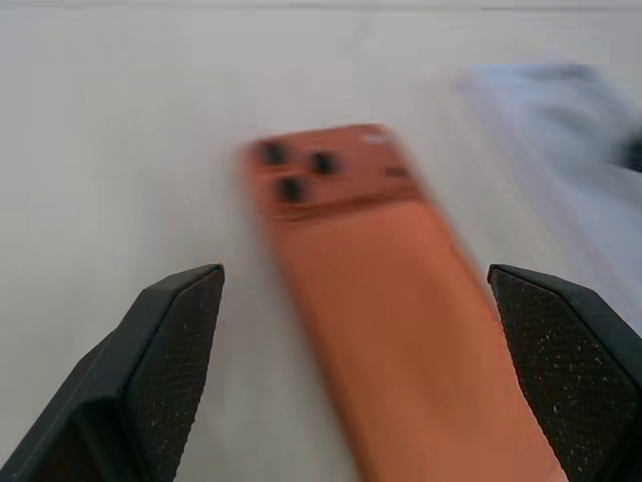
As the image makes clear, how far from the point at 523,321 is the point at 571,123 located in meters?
0.23

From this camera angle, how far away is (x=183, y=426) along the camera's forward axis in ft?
0.24

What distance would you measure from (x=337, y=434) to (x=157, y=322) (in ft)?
0.24

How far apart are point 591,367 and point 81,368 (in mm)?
82

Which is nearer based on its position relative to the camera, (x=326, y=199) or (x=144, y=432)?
(x=144, y=432)

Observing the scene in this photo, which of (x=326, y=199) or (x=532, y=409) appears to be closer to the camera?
(x=532, y=409)

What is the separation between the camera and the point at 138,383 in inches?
2.29

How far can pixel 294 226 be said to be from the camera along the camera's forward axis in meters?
0.15

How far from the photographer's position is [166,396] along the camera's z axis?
66mm

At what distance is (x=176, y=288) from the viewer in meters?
0.08

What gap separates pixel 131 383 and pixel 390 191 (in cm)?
13.7

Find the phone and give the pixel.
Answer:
(372,301)

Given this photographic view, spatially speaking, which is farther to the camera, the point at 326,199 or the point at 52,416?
the point at 326,199

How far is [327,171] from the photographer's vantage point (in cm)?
16.9

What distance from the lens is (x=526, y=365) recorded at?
0.08 m

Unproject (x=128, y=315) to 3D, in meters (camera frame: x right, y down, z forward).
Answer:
(-0.034, 0.013, 0.069)

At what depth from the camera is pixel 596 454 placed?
0.204 feet

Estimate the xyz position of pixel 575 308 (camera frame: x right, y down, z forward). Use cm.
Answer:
(4.6, 1.2, 7.0)
